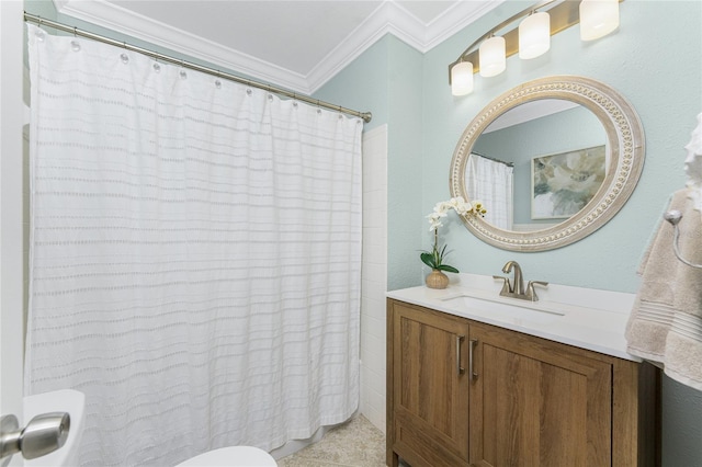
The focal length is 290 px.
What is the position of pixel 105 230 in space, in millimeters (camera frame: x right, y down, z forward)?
(-1021, -11, 1197)

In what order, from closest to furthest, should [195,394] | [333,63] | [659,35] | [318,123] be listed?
[659,35], [195,394], [318,123], [333,63]

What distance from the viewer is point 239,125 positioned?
1.49 meters

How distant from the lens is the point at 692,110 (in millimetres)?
999

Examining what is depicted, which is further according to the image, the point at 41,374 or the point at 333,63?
the point at 333,63

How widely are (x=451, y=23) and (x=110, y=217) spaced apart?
205cm

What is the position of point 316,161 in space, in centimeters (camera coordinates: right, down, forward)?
(-21, -43, 174)

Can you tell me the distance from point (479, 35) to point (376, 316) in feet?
5.65

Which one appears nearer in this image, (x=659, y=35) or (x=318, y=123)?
(x=659, y=35)

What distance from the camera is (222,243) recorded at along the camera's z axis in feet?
4.73

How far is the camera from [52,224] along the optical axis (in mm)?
1096

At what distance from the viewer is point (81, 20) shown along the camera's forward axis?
5.42 ft

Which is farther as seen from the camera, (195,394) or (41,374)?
(195,394)

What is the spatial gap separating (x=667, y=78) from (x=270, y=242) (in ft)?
5.85

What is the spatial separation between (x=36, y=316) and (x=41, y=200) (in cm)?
43

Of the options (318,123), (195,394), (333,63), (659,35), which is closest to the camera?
(659,35)

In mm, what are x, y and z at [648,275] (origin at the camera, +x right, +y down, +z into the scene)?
(787, 112, 759)

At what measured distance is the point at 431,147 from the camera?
1.86 metres

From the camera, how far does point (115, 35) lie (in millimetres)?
1754

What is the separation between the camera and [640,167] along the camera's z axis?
1094mm

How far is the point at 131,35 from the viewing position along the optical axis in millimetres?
1798

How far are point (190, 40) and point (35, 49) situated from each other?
1.09 m

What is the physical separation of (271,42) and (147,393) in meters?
2.18
